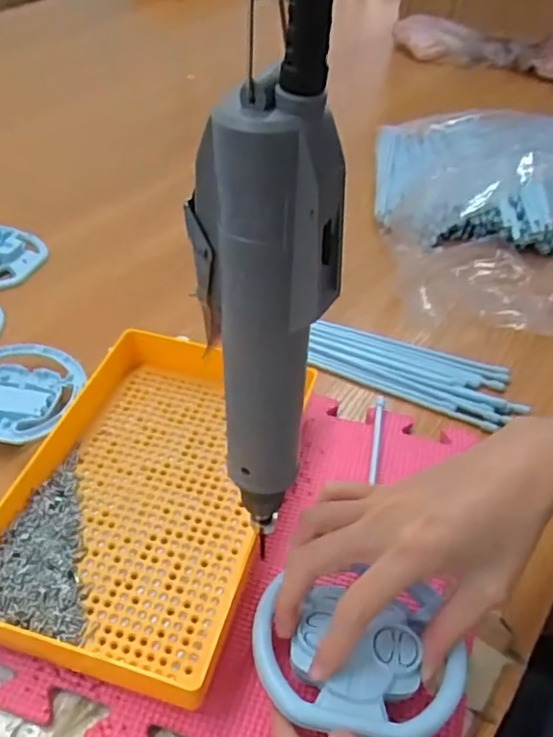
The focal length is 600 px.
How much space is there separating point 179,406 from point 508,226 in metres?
0.416

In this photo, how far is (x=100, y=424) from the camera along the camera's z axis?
0.407 meters

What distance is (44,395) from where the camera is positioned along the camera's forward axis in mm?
436

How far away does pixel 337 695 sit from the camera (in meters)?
0.261

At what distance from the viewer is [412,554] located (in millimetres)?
260

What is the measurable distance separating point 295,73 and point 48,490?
0.274 meters

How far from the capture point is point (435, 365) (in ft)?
1.682

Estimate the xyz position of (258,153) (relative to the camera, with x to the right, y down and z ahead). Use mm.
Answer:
(-7, -55, 179)

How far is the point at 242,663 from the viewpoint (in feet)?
0.958

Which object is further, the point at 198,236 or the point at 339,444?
the point at 339,444

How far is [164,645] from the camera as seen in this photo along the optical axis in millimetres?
285

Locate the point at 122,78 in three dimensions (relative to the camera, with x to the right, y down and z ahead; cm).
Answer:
(-25.9, -44.4, 106.4)

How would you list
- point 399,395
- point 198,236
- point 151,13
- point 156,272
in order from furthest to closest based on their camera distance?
point 151,13, point 156,272, point 399,395, point 198,236

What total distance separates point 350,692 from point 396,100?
1.067 m

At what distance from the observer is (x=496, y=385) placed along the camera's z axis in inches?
19.82

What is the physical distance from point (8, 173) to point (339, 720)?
849mm

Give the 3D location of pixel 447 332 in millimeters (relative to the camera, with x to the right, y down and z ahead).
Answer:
(147, -20, 566)

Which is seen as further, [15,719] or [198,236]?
[15,719]

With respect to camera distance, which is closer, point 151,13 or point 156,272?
point 156,272

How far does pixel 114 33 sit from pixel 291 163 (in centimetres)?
118.5

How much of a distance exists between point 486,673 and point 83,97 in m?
0.962

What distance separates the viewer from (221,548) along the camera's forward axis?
33.6cm

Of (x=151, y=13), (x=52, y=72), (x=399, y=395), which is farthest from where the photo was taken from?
(x=151, y=13)
